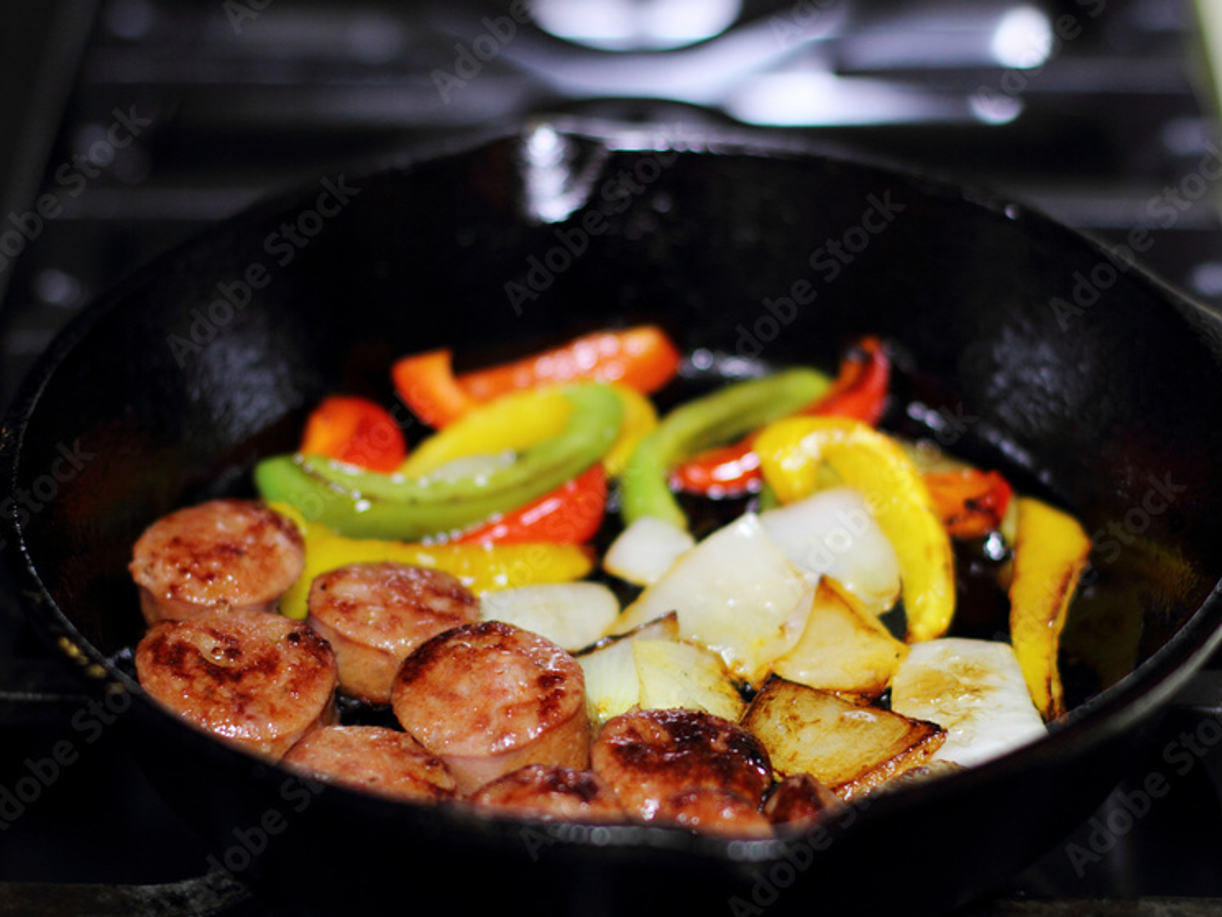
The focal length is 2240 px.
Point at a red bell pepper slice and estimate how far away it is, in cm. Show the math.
Position in the image: (585, 364)
Edges: (459, 382), (677, 350)
Size in pixels = sqrt((677 - 459)^2 + (382 - 350)^2) = 220 px
True size ≈ 4.8 cm
Depth = focal length * true size / size in pixels = 2240 * 4.8 / 220 = 48.9 cm
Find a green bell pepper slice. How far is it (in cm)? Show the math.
Position in the image: (442, 493)
Edges: (261, 497), (620, 431)
Size in pixels = sqrt((620 - 261)^2 + (497 - 431)^2) = 365 px
True size ≈ 7.1 cm
Depth = focal length * true size / size in pixels = 2240 * 7.1 / 365 = 43.6 cm
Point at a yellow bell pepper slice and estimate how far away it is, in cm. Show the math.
Position in the image: (432, 556)
Edges: (307, 556), (590, 566)
Size in pixels = sqrt((590 - 307)^2 + (566 - 556)^2) = 283 px
True size ≈ 5.5 cm
Depth = focal length * true size / size in pixels = 2240 * 5.5 / 283 = 43.5 cm
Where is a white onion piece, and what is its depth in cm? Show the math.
Position in the image: (731, 599)
Edges: (639, 595), (810, 602)
Size in pixels = sqrt((810 - 639)^2 + (602 - 595)^2) = 171 px
True size ≈ 3.2 cm
Depth = focal length * true size / size in pixels = 2240 * 3.2 / 171 = 41.9 cm
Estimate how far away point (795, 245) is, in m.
0.479
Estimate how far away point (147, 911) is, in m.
0.352
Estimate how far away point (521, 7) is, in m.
0.583
